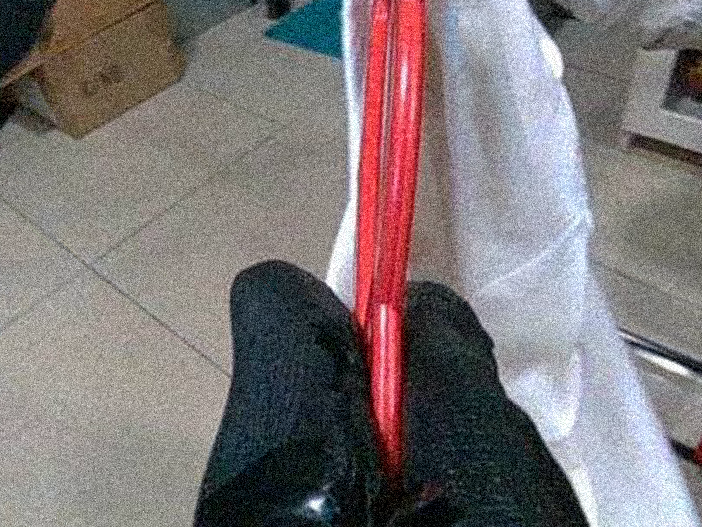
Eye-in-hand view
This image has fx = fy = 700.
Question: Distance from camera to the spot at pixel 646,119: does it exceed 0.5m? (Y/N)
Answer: Y

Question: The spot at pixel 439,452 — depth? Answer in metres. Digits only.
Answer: 0.064

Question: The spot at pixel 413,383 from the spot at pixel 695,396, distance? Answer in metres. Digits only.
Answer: 0.996

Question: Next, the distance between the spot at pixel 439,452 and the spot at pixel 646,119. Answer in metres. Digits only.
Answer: 1.325

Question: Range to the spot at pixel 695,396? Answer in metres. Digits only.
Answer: 0.946

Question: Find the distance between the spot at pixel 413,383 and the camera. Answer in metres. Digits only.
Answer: 0.072

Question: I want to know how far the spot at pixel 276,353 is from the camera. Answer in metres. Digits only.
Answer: 0.072

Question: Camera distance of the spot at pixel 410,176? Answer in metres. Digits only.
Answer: 0.076

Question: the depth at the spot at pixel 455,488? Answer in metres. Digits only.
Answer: 0.061

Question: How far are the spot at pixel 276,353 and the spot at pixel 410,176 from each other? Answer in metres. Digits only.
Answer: 0.024

